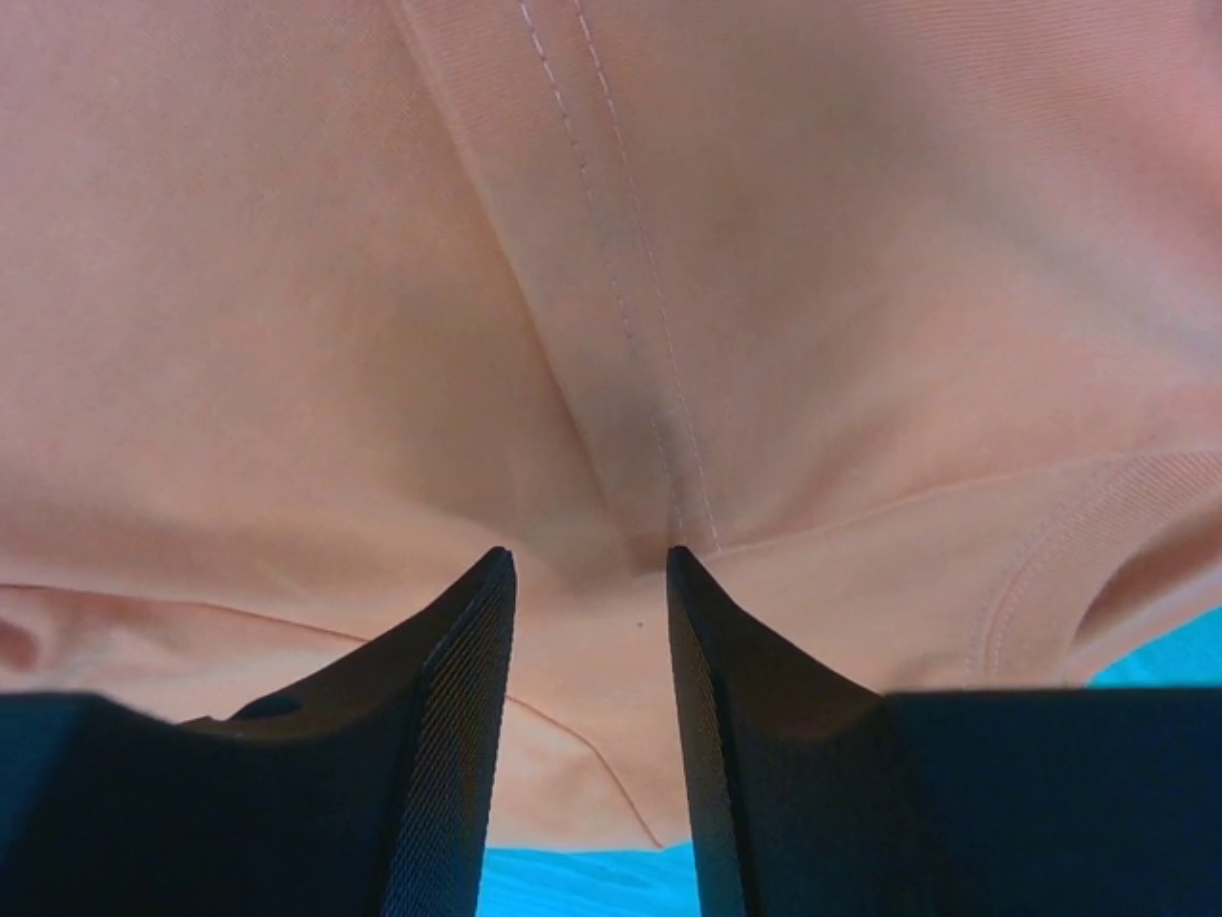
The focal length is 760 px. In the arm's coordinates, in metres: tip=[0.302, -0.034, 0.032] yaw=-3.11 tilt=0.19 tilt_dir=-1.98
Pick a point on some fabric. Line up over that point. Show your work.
Fabric: pixel (829, 295)
Spot straight below the gripper: (586, 530)
Gap right in the image ≈ 0.043 m
Gap up in the image ≈ 0.052 m
Image right, in the arm's axes = (cos(yaw), sin(yaw)) = (cos(-3.11), sin(-3.11)) = (-1.000, -0.032)
Image up, in the arm's axes = (-sin(yaw), cos(yaw)) = (0.032, -1.000)
Move = gap right × image right + gap up × image up = 0.043 × (-1.000, -0.032) + 0.052 × (0.032, -1.000) = (-0.041, -0.053) m
New position = tip + move = (0.302, -0.034) + (-0.041, -0.053) = (0.261, -0.087) m
Distance to move = √((-0.041)² + (-0.053)²) = 0.067 m
Already lined up (within 0.02 m)? 0.067 ≥ 0.02, so no
